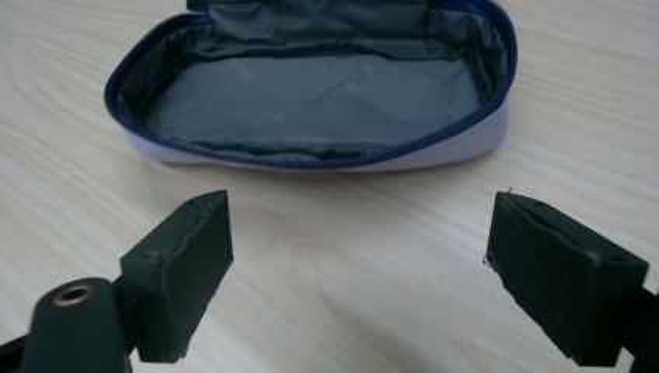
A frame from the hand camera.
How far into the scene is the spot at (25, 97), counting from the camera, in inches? 10.2
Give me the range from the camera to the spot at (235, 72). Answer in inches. 9.2
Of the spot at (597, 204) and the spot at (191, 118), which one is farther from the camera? spot at (191, 118)
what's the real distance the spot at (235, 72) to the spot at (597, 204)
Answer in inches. 9.0
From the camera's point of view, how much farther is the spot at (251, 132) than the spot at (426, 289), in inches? 2.0
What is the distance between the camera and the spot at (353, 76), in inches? 8.7
